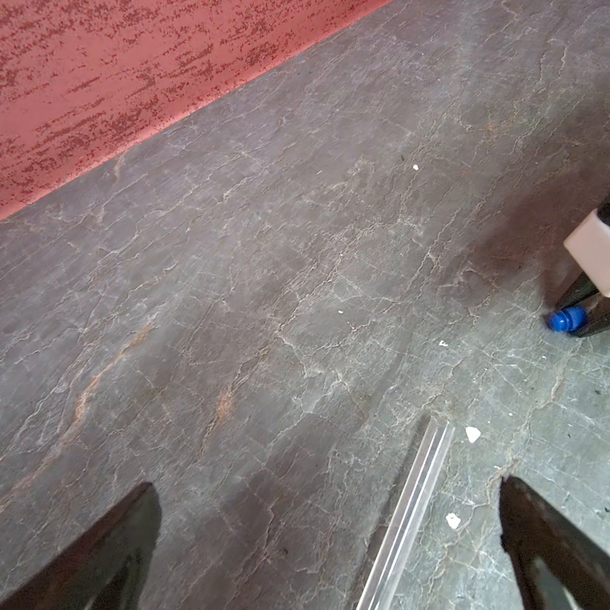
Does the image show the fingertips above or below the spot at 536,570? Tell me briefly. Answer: In the image, the fingertips are above the spot at 536,570.
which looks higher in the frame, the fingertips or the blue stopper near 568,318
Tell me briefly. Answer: In the frame, the blue stopper near 568,318 appears higher than the fingertips.
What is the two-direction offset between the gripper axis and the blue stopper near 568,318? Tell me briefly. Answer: The gripper should go 164 millimeters right and 28 millimeters down.
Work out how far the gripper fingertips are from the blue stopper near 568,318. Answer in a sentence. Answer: From the fingertips, the distance to the blue stopper near 568,318 comes to 220 millimeters.
